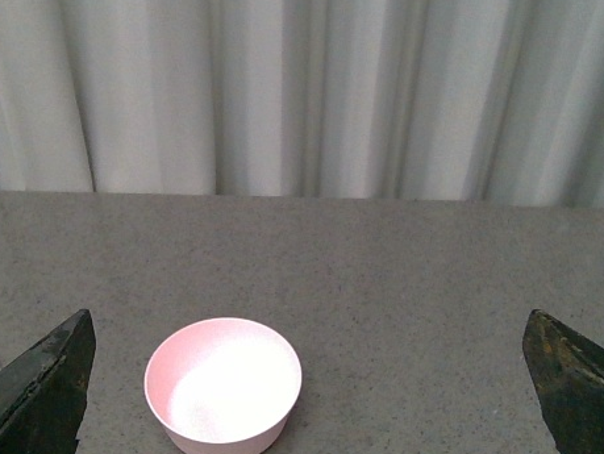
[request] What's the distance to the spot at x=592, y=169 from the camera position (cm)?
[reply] 76.6
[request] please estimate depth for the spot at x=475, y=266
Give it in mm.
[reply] 621
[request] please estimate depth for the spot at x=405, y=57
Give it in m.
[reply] 0.676
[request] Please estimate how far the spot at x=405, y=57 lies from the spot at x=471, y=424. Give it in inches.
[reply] 17.5
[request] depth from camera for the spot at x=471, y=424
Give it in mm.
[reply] 438
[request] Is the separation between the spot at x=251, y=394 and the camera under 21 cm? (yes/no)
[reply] No
